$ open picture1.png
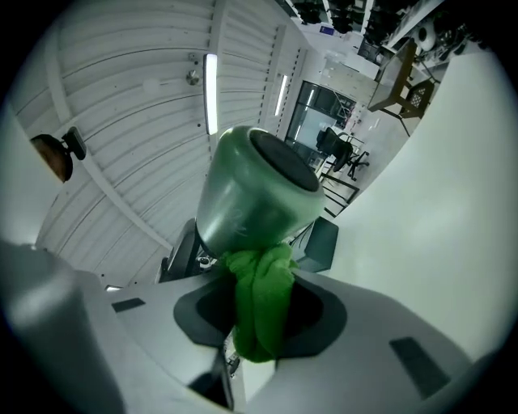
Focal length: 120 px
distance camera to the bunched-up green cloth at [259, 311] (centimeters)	7
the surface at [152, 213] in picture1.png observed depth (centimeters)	181
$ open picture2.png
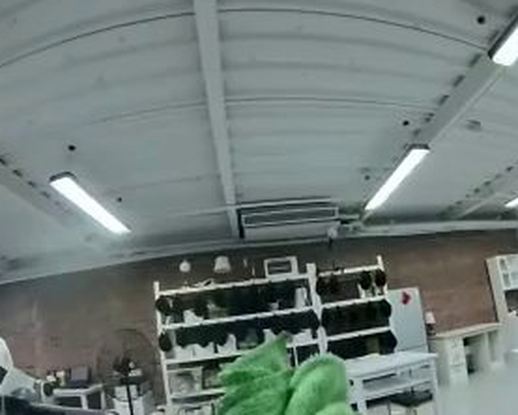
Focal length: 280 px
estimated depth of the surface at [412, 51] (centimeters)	186
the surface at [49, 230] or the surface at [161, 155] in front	surface at [161, 155]
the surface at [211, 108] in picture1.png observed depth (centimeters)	141
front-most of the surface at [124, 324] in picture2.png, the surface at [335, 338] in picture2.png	surface at [335, 338] in picture2.png
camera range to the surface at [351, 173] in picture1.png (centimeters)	204
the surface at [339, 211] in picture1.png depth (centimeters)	216
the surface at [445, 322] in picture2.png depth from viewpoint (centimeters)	368
